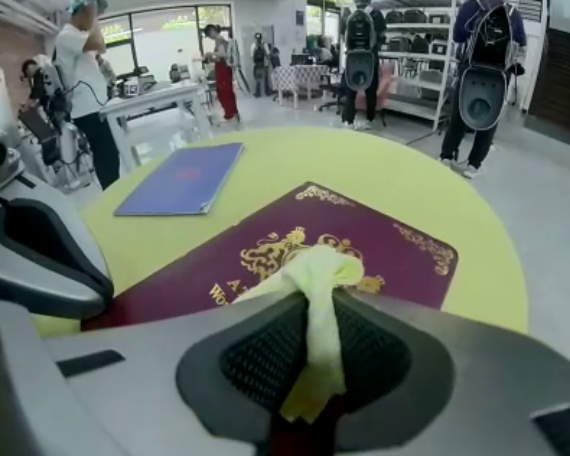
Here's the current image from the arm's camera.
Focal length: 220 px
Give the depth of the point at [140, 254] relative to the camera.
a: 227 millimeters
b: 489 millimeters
a
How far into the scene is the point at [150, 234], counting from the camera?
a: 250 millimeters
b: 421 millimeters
a
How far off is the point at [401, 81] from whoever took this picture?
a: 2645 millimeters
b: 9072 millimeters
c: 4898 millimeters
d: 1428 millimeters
a
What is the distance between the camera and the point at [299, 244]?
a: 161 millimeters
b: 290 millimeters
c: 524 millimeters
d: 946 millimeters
a
